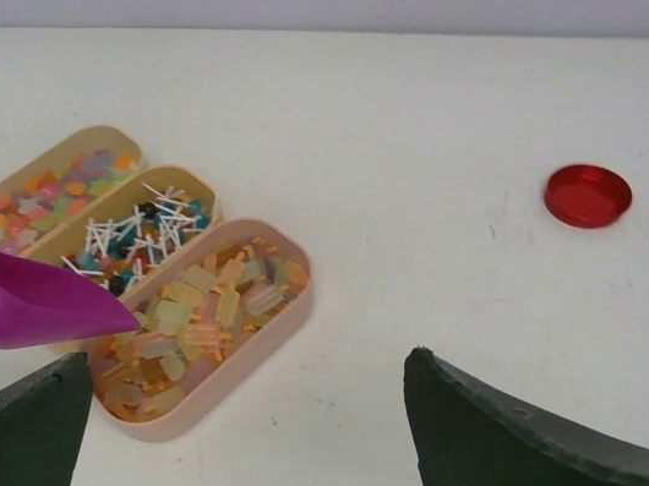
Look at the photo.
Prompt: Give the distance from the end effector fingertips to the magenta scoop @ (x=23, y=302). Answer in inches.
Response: I'd put it at 6.4 inches.

